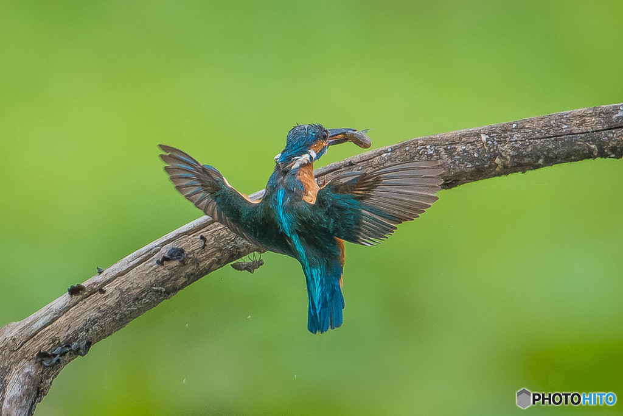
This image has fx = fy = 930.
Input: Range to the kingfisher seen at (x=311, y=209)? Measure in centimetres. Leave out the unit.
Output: 56.0
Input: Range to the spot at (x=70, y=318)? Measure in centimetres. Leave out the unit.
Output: 67.9
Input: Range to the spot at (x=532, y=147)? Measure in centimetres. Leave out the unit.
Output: 67.0
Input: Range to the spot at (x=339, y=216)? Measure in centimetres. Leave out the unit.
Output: 55.6
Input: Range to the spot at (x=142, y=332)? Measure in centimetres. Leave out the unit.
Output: 83.7
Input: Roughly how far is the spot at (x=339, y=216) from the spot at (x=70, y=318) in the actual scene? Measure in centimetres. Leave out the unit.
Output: 24.1
